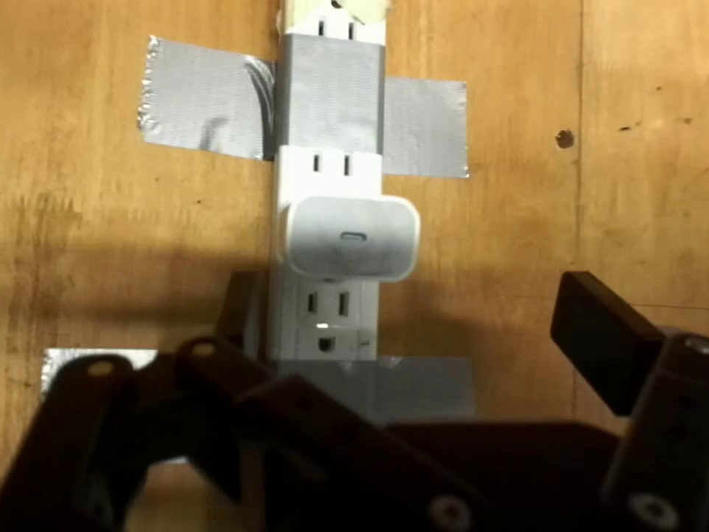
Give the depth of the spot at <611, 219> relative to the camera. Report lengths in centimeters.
29.0
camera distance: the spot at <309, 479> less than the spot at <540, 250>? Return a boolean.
True
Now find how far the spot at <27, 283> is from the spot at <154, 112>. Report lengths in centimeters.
9.4
